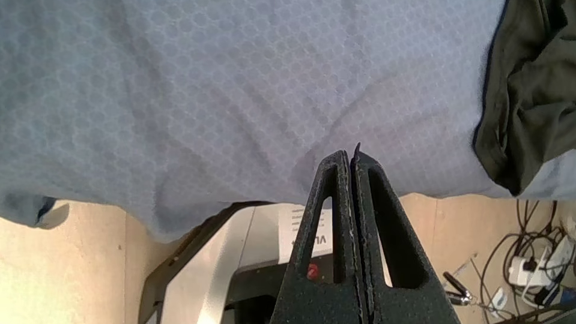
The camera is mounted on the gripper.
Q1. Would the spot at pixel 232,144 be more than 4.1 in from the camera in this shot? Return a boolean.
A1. True

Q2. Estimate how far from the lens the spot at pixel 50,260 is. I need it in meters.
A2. Approximately 0.706 m

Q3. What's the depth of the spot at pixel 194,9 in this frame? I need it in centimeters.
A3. Approximately 19.9 cm

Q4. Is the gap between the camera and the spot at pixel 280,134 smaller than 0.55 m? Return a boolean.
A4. True

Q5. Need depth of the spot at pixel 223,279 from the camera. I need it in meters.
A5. Approximately 0.592 m

